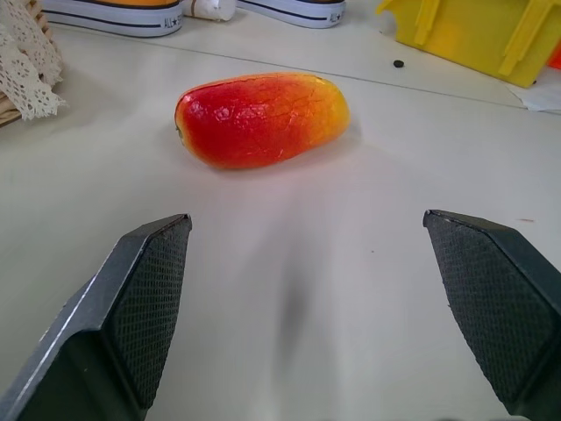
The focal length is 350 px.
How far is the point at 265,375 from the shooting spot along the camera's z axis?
13.8 cm

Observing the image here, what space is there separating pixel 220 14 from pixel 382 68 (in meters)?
0.190

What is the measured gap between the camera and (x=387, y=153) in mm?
252

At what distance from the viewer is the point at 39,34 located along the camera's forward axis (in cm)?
23.9

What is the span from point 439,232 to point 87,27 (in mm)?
387

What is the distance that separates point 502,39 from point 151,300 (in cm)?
39.8

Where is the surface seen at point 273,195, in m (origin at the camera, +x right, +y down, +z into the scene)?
(-0.001, -0.009, 0.211)

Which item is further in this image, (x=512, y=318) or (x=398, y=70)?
(x=398, y=70)

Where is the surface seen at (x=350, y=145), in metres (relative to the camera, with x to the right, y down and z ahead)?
(0.054, -0.047, 0.254)

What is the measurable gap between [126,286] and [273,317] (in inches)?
4.08

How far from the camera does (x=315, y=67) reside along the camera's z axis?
35.0 cm

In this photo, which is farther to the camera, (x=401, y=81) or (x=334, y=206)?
(x=401, y=81)

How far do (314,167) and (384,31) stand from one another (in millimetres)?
296

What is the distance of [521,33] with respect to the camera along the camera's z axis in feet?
1.031

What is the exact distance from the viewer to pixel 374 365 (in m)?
0.144

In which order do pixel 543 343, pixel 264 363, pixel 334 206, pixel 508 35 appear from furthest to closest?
pixel 508 35 > pixel 334 206 > pixel 264 363 > pixel 543 343

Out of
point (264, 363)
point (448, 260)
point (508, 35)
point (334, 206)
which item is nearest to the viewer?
point (448, 260)

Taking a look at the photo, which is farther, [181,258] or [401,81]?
[401,81]

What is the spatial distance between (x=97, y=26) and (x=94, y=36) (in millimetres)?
11

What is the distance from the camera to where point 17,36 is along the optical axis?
0.222 m

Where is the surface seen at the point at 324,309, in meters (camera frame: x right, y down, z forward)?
(0.023, 0.046, 0.161)

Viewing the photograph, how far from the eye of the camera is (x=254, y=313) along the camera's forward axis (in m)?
0.157

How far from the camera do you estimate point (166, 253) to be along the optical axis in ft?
0.262
